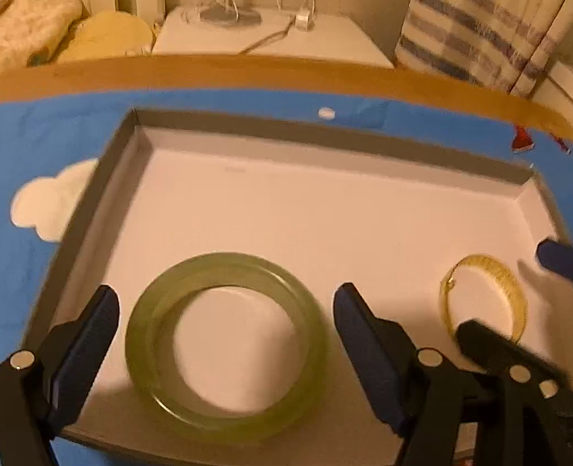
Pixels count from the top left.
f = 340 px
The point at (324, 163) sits 21 cm from the camera.
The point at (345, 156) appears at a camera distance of 20 cm.
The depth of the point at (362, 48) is 71 cm.
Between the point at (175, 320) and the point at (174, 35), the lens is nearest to the point at (175, 320).
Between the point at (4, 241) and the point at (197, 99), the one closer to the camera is the point at (4, 241).
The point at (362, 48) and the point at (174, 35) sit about 43 cm from each other.
